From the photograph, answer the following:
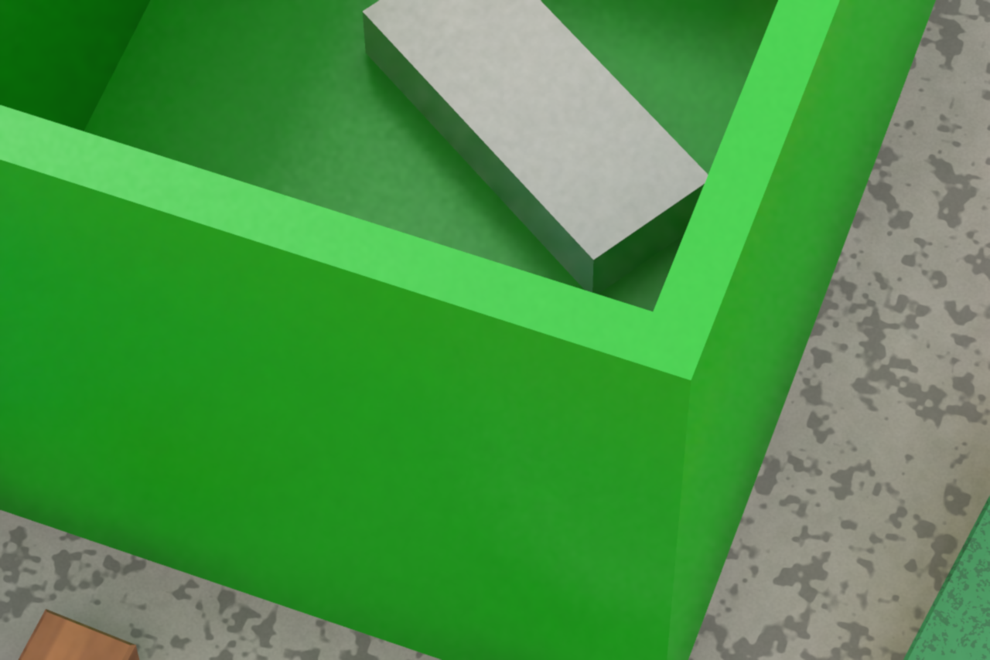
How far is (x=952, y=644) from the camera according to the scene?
2.476 feet

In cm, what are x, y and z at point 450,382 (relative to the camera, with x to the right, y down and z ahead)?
(-0.9, 1.0, 67.4)

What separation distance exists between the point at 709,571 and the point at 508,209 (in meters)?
0.12

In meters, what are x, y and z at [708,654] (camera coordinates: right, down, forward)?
(0.049, 0.075, 0.796)

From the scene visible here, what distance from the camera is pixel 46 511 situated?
80.6cm

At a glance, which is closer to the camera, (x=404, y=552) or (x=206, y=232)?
(x=206, y=232)

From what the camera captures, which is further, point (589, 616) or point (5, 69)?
point (5, 69)

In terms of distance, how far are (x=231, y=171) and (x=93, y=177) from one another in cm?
19.8

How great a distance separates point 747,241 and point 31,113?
0.23m

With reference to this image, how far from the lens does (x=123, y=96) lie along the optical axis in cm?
86.9

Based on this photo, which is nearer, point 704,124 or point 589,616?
point 589,616

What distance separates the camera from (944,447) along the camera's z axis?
0.82 m

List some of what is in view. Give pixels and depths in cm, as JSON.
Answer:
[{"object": "block", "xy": [541, 127], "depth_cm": 84.2}]

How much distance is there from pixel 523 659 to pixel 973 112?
7.66 inches

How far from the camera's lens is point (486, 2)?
86.0cm

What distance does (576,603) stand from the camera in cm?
74.2

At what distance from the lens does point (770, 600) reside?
80.3 cm

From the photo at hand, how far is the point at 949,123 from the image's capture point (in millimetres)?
867
